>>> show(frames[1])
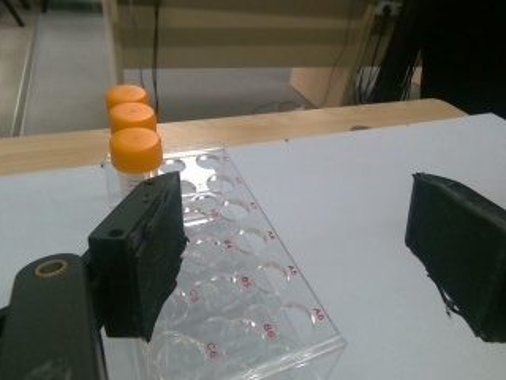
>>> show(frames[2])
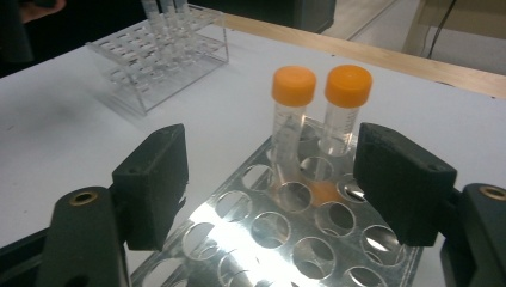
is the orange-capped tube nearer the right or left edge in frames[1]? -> left
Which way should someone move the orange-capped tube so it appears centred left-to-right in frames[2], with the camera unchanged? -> left
